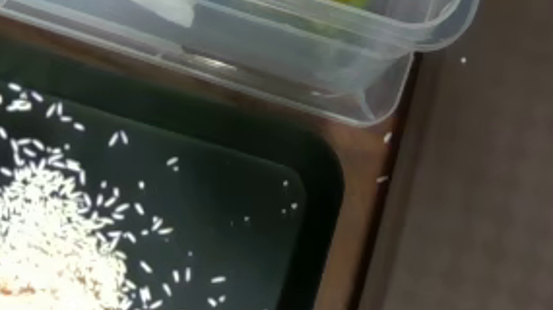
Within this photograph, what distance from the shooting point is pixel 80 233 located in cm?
29.3

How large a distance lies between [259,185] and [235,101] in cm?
4.3

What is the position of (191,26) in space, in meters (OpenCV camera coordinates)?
(-0.038, -0.057, 0.278)

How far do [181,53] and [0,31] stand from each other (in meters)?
0.09

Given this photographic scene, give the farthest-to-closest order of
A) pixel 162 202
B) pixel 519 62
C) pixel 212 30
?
pixel 519 62, pixel 162 202, pixel 212 30

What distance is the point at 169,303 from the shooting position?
29.0 centimetres

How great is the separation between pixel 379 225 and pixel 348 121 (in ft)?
0.18

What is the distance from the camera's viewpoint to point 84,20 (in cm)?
30.7

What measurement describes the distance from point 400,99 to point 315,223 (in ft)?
0.26

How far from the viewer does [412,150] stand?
32.0 centimetres

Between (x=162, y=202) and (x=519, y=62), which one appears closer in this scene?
(x=162, y=202)

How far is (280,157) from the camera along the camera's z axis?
30.9cm

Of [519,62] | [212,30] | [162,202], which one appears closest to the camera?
[212,30]

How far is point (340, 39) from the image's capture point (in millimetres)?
235

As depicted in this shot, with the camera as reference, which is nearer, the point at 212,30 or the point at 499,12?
the point at 212,30

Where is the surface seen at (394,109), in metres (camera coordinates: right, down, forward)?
(0.058, -0.023, 0.319)

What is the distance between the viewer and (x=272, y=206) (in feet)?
1.00

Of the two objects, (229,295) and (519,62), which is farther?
(519,62)

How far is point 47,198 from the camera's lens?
0.29 m

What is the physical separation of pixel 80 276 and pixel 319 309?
0.11 meters

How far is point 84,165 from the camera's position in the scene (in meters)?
0.30

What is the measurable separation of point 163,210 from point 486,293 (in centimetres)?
16.1

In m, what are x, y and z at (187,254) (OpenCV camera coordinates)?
(-0.043, 0.047, 0.296)
